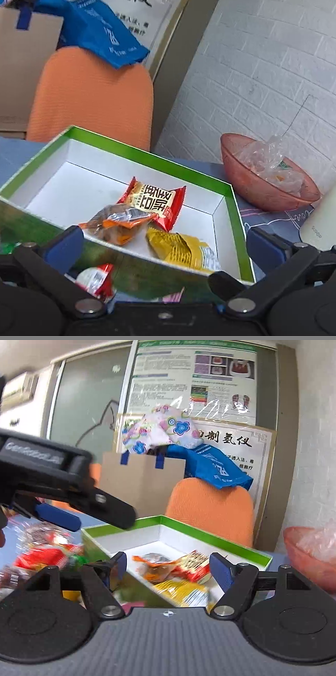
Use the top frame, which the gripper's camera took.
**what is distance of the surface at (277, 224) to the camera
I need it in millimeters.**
That's 484 mm.

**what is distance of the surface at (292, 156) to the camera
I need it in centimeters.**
Approximately 63.2 cm.

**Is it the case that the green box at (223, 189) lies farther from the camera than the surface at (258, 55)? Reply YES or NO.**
NO.

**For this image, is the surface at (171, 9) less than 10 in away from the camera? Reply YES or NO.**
NO.

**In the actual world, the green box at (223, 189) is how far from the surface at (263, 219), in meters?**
Around 0.142 m, point to point.

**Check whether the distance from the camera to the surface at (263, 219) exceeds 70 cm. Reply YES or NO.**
NO.

